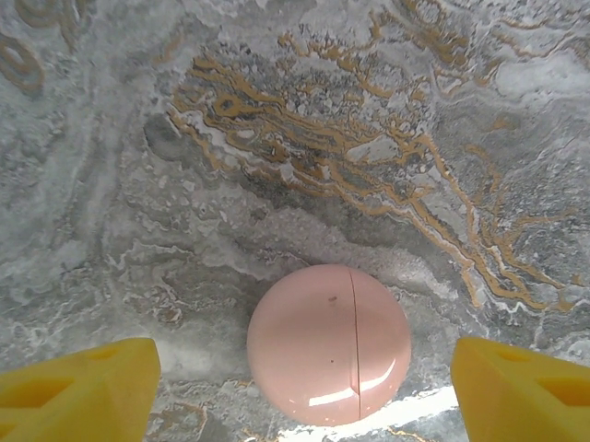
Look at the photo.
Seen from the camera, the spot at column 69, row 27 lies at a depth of 4.3 in.
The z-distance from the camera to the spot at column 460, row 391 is 3.5 in.
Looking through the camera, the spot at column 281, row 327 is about 4.2 in away.
